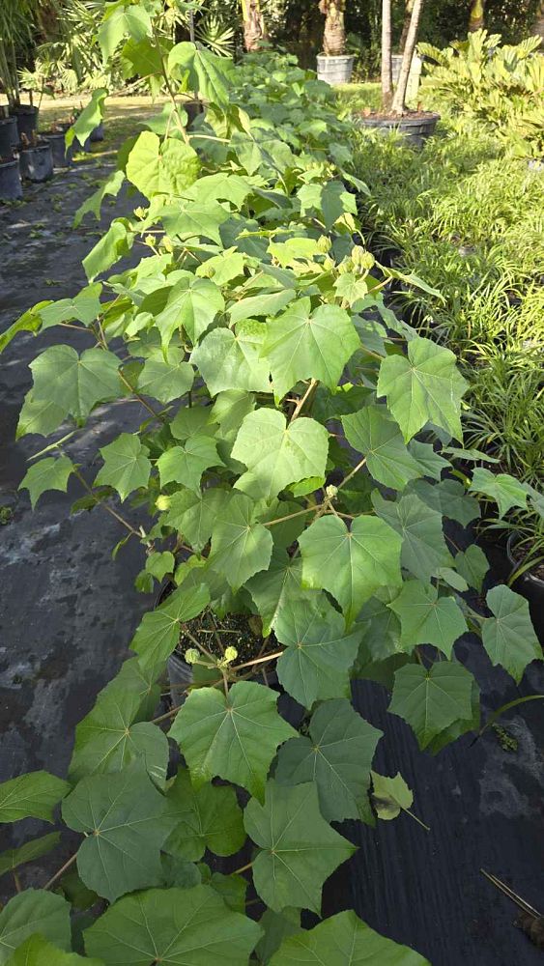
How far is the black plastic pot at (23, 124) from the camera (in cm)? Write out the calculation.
Edges: (23, 105), (24, 146)
Actual size ≈ 42.5 cm
Size in the image = √((24 − 23)² + (146 − 105)²) = 41 px
Focal length ≈ 640 px
Distance = focal length × actual size / size in the image = 640 × 42.5 / 41 = 663.4 cm
